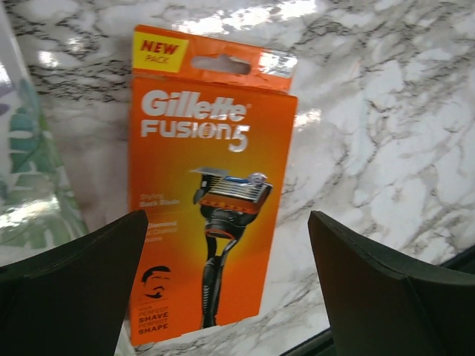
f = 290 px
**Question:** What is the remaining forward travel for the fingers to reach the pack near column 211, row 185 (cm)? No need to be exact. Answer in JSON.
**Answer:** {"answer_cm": 3}

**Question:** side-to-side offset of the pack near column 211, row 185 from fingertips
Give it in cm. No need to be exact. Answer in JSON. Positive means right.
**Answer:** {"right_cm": -1}

